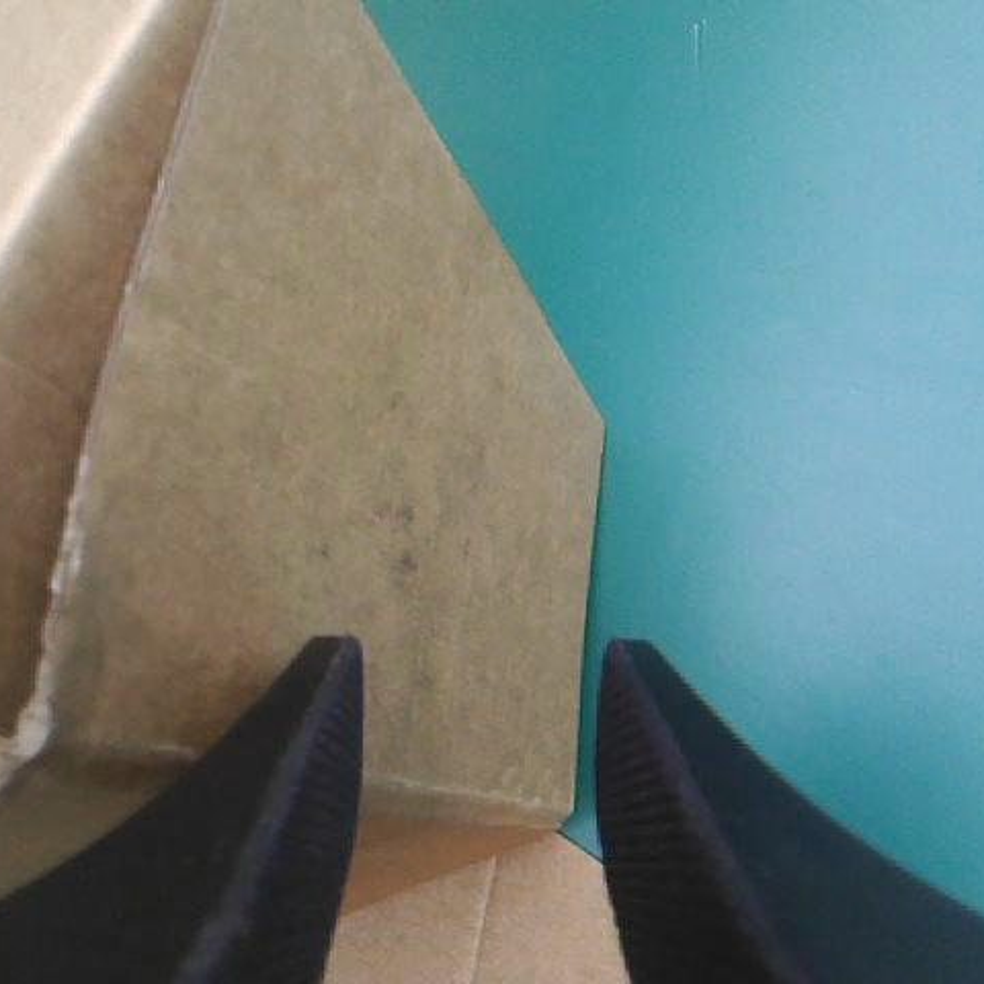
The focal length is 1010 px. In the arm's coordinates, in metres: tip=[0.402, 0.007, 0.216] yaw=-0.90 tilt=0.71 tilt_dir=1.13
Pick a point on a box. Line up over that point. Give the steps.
Box: pixel (326, 411)
Spot straight below the gripper: (678, 716)
Offset right in the picture ~ -0.021 m
Offset up in the picture ~ 0.038 m
Picture right, in the arm's axes = (cos(yaw), sin(yaw)) = (cos(-0.90), sin(-0.90)) = (0.622, -0.783)
Picture up, in the arm's axes = (-sin(yaw), cos(yaw)) = (0.783, 0.622)
Move = offset right * picture right + offset up * picture up = -0.021 * (0.622, -0.783) + 0.038 * (0.783, 0.622) = (0.017, 0.040) m
Target = tip + move = (0.402, 0.007) + (0.017, 0.040) = (0.419, 0.047) m
Length of the move = sqrt(0.017**2 + 0.040**2) = 0.043 m
Already lined up (within 0.02 m)? 0.043 >= 0.02, so no
